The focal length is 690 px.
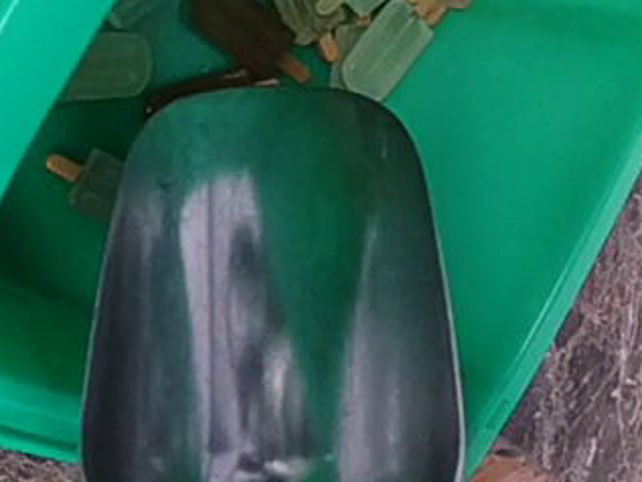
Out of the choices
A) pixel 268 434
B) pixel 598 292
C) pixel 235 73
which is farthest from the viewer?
pixel 598 292

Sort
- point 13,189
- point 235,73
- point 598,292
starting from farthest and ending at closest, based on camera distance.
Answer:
point 598,292 → point 235,73 → point 13,189

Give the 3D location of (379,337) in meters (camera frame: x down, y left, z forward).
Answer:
(0.014, -0.009, 0.101)

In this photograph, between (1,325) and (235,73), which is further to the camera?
(235,73)

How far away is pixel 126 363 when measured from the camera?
0.311ft

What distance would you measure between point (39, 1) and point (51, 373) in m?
0.079

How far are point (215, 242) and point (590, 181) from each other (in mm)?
82

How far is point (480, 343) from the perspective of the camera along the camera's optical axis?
144 millimetres

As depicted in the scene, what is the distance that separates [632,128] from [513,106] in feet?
0.103

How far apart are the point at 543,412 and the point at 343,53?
175mm

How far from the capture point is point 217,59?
159 mm

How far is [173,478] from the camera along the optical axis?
8.8 cm

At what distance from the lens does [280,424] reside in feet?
0.304

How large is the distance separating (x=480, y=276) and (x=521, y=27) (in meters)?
0.064

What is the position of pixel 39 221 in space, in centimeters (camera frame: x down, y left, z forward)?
(-0.5, 6.3, 14.6)

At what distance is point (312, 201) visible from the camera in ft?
0.350

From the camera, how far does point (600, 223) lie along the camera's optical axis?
13.6 centimetres

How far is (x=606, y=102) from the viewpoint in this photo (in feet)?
0.466

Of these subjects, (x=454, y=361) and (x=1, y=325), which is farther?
(x=1, y=325)

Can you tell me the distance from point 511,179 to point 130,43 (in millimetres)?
89

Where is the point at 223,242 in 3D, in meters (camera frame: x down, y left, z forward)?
(0.000, 0.014, 0.102)

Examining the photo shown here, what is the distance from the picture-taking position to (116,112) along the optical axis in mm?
150

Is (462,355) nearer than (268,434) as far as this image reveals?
No
